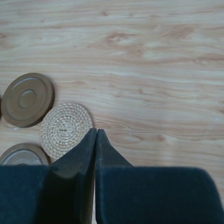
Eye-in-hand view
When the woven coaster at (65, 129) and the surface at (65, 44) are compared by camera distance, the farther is the surface at (65, 44).
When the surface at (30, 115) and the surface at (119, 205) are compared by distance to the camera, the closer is the surface at (119, 205).
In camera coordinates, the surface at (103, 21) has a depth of 15.3 inches.
